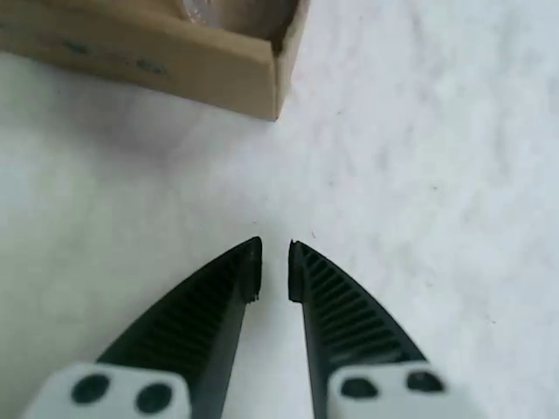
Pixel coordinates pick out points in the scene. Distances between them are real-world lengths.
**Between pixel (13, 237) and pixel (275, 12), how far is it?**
14.4 centimetres

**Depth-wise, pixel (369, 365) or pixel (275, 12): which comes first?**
pixel (369, 365)

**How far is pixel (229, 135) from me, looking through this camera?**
16.9 centimetres

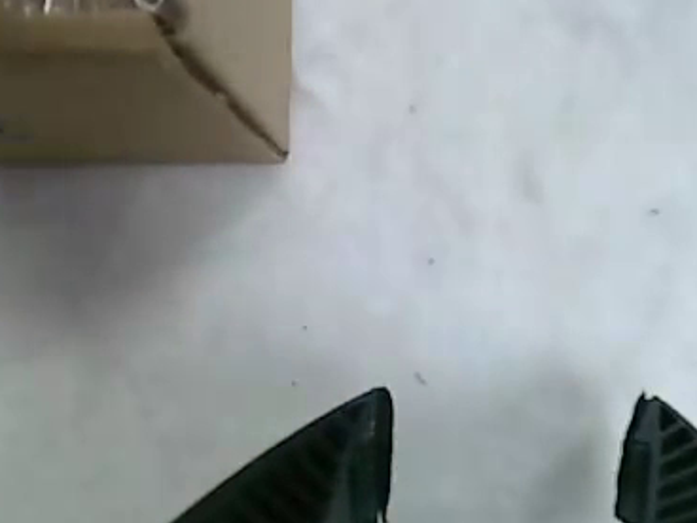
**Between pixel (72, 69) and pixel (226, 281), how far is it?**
6.0 centimetres

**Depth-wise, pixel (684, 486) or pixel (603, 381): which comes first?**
pixel (684, 486)

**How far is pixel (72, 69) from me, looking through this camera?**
12.4 centimetres

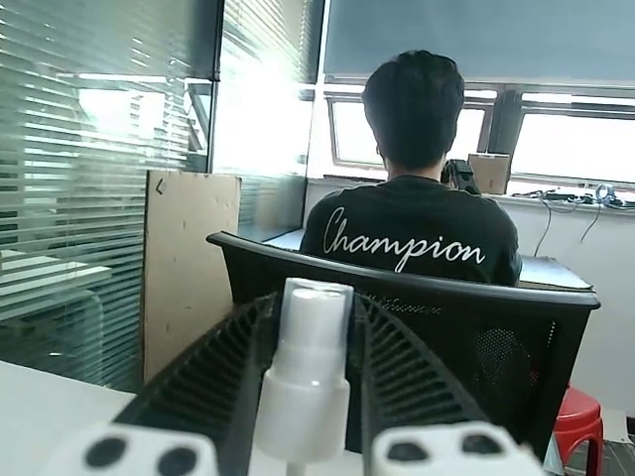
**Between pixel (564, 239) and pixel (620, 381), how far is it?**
69.5 centimetres

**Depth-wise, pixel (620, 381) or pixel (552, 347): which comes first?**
pixel (552, 347)

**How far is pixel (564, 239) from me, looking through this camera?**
203.4 centimetres

